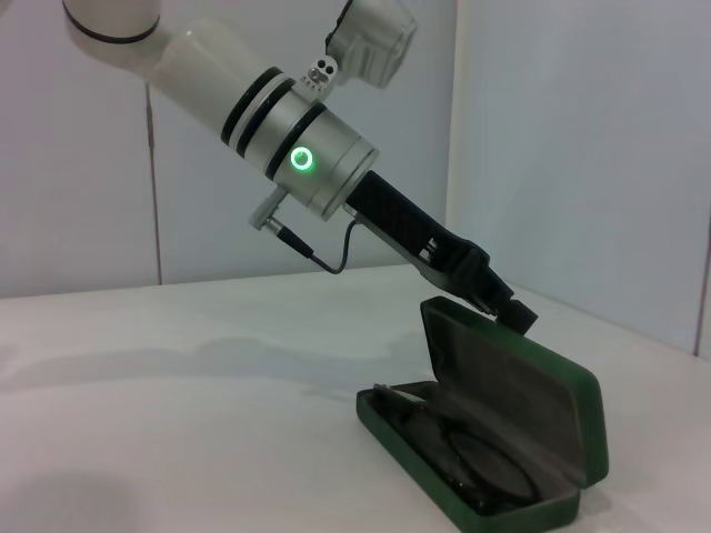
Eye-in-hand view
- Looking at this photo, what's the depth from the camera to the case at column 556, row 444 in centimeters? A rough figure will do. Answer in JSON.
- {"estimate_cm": 39}
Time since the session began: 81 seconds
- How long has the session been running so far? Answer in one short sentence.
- The session has been running for 81 seconds.
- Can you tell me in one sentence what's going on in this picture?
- A white and silver robot arm with a black gripper reaches down to an open green case holding a pair of glasses on a white surface.
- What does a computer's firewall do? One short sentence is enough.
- A firewall filters network traffic to block unwanted connections.
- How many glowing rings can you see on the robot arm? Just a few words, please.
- One glowing ring
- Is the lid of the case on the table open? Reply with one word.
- Yes
